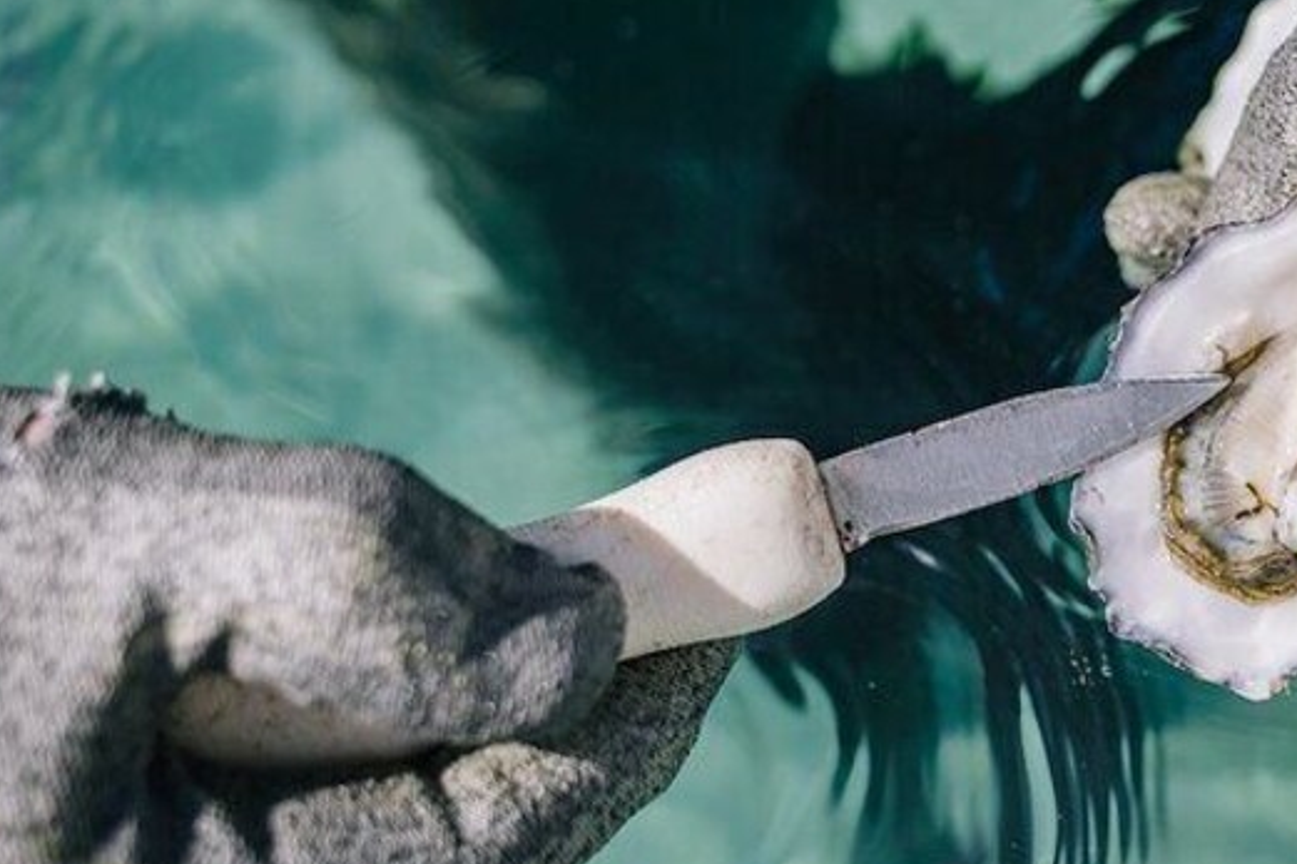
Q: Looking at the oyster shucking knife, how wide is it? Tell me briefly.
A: I'd estimate 2.4 cm.
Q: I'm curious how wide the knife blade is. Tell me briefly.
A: Around 1.3 cm, I'd say.
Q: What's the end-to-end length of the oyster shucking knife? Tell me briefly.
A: I'd guess 15.1 cm.
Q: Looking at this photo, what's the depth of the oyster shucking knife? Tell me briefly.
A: It's 41.1 cm away.
